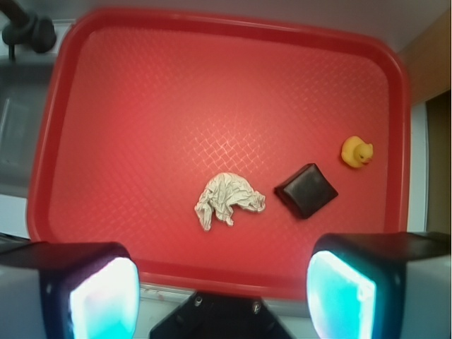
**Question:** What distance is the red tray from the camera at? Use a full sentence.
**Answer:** Relative to the camera, the red tray sits at a depth of 304 mm.

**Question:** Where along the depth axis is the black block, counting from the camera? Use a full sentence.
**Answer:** The black block sits 263 mm from the camera.

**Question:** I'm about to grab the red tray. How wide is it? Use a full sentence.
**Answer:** Measured across, the red tray comes to 464 mm.

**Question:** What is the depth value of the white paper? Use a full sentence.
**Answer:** The white paper lies at roughly 277 mm from the camera.

